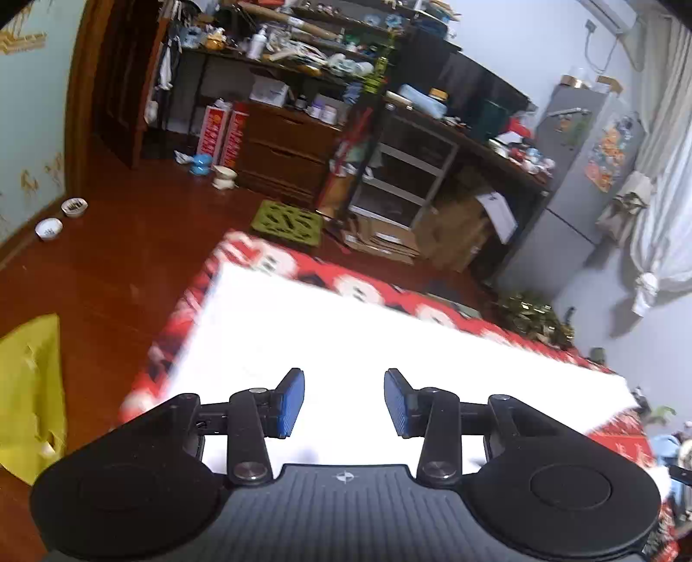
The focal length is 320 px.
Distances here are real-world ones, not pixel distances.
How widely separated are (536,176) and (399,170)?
2.445 feet

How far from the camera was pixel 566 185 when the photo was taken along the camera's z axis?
1.25m

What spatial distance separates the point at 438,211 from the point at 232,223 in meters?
1.09

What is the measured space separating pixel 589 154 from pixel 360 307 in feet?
5.10

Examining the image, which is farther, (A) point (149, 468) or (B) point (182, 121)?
(B) point (182, 121)

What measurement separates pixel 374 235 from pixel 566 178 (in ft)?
3.43

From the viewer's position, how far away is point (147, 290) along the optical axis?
890 mm

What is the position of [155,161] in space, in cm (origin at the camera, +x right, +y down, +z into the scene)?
(-108.8, -81.8, 149.1)

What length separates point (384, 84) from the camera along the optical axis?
1.21 meters

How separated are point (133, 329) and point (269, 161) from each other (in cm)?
112.9

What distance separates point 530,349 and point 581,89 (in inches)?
67.46

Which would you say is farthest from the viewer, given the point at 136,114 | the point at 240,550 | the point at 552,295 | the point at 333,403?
the point at 552,295

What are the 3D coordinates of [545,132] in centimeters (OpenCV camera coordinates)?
(115.2, -99.6, 141.6)

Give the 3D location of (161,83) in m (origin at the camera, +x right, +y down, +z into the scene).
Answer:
(-0.880, -1.053, 1.088)

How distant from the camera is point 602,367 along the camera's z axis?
0.59 metres

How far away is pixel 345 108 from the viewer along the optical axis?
134.6cm

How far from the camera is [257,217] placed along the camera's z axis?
132.2cm

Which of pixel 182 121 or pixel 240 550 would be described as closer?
pixel 240 550

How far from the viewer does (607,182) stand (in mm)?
1174

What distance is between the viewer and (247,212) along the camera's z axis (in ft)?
4.71

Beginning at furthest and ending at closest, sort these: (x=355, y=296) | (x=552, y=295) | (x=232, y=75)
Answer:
(x=552, y=295), (x=232, y=75), (x=355, y=296)

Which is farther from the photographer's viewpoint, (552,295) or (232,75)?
(552,295)

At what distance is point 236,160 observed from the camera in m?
1.54
